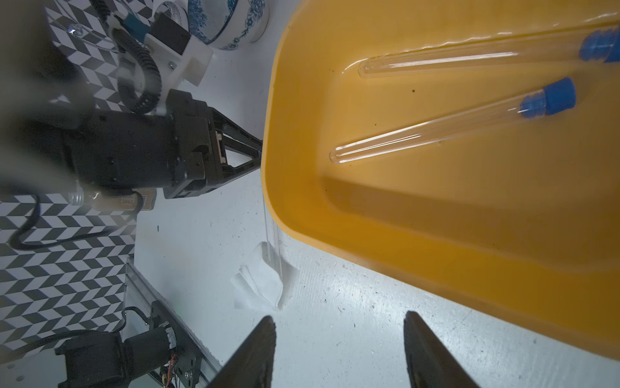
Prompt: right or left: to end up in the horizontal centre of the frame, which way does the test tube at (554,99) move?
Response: left

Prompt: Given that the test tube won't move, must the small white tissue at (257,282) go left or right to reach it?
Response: right

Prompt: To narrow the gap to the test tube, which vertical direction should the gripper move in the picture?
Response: up

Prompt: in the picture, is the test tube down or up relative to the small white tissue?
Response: up

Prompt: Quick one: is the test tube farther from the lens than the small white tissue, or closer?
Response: closer

